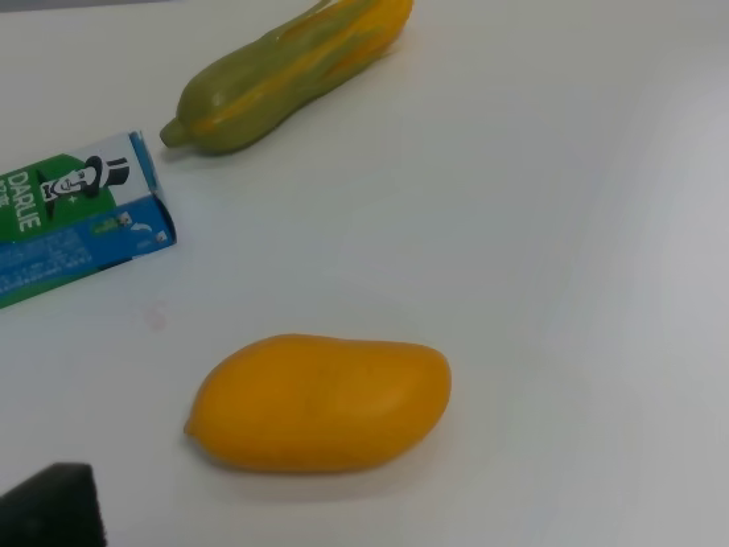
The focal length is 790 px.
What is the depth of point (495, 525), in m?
0.369
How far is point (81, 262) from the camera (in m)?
0.460
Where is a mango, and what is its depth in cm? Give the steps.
Position in the image: (295, 402)
Edges: (194, 402), (447, 402)
Apparent size = 447 - 194 = 253 px
Physical size ≈ 11.5 cm
Distance from the camera = focal length · physical size / apparent size = 790 · 11.5 / 253 = 35.9 cm
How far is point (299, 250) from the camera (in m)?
0.473
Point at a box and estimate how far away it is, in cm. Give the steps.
Position in the image: (83, 212)
Edges: (49, 159), (90, 273)
Apparent size = √((90 - 49)² + (273 - 159)²) = 121 px
Physical size ≈ 6.9 cm
Distance from the camera = focal length · physical size / apparent size = 790 · 6.9 / 121 = 45.0 cm
